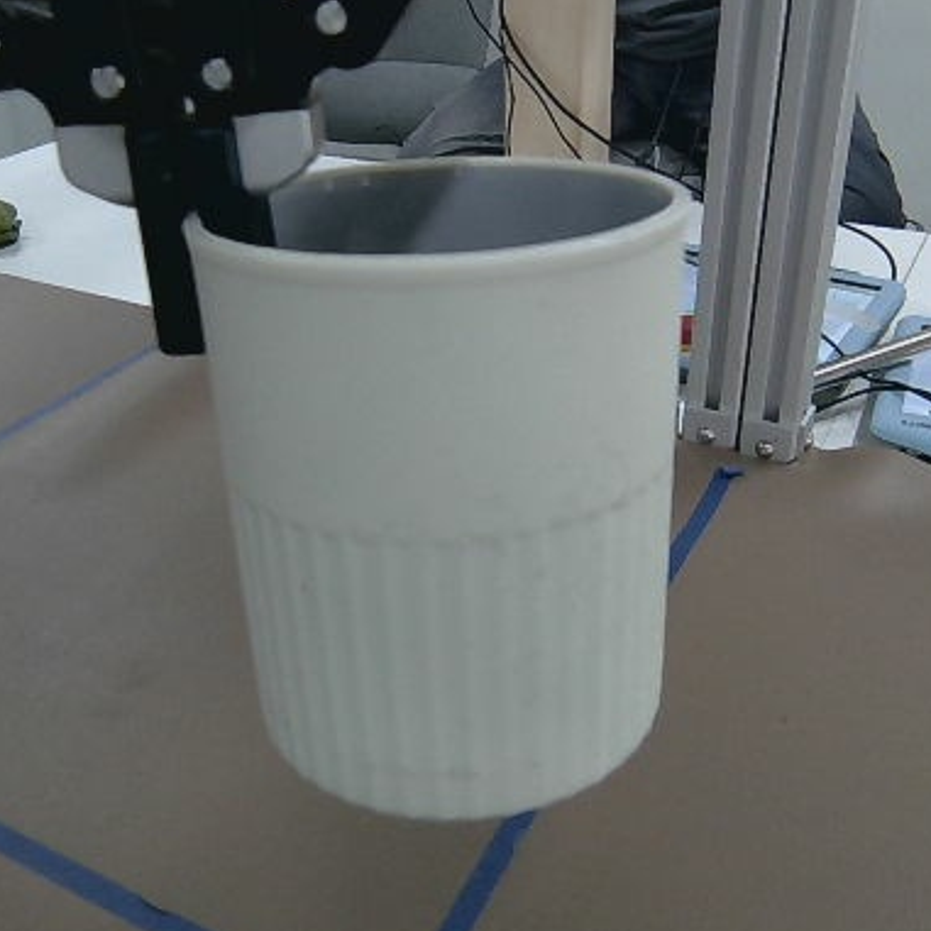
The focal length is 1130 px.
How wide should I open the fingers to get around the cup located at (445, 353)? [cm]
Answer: 8.1 cm.
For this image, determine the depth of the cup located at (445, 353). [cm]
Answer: 17.6 cm.
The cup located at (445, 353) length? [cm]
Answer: 13.2 cm.
